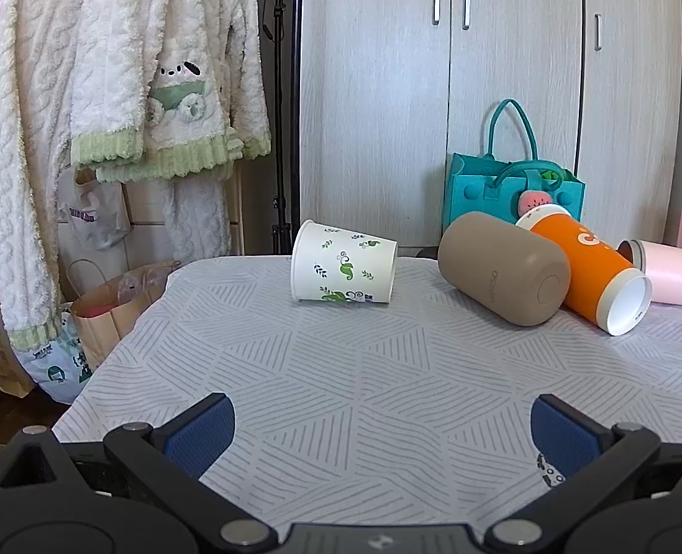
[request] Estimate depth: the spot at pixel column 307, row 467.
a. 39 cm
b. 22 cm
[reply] b. 22 cm
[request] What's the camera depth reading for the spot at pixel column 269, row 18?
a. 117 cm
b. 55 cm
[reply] a. 117 cm
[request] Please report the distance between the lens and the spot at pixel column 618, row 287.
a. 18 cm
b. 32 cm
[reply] b. 32 cm
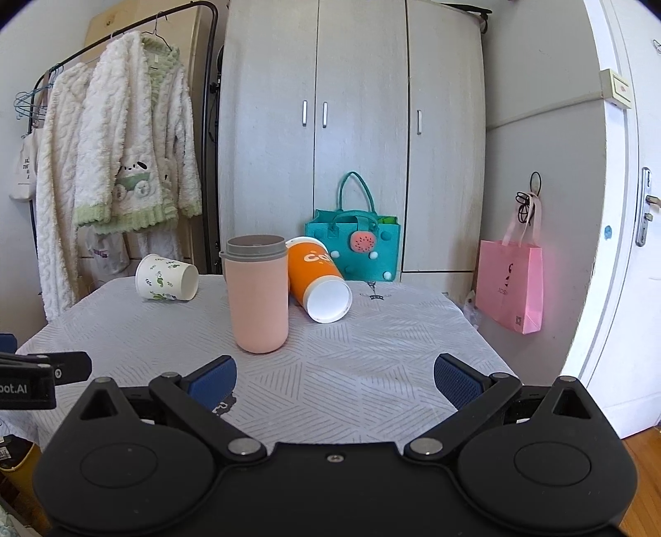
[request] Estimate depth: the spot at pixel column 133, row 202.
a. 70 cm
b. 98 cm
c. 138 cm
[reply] a. 70 cm
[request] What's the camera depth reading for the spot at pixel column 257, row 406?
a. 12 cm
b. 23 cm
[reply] b. 23 cm
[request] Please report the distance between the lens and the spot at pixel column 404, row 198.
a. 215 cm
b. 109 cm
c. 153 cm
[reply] b. 109 cm
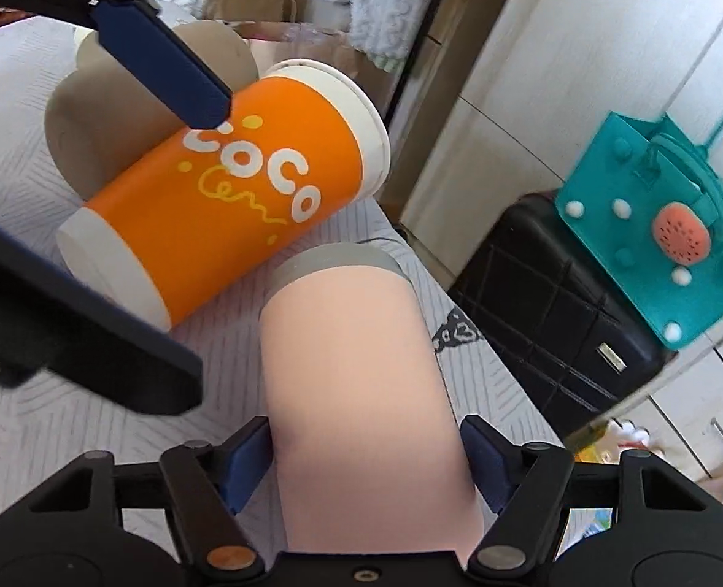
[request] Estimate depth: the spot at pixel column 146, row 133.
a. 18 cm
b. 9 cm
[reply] a. 18 cm
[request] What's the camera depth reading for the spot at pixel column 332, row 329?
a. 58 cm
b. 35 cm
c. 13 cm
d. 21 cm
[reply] c. 13 cm
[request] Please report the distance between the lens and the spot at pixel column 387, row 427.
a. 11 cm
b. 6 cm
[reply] a. 11 cm
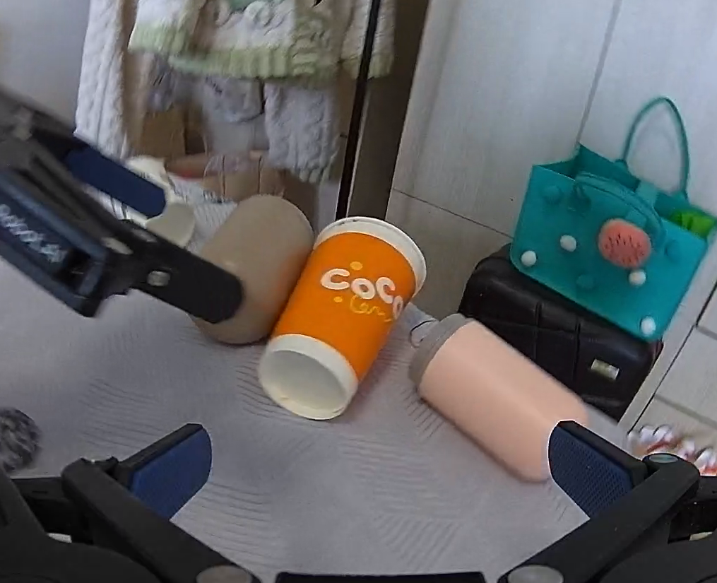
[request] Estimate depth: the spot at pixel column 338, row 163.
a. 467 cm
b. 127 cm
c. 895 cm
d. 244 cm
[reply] b. 127 cm
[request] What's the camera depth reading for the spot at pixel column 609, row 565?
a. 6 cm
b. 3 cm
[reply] a. 6 cm
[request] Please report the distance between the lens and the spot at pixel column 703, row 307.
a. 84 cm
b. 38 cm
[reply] a. 84 cm
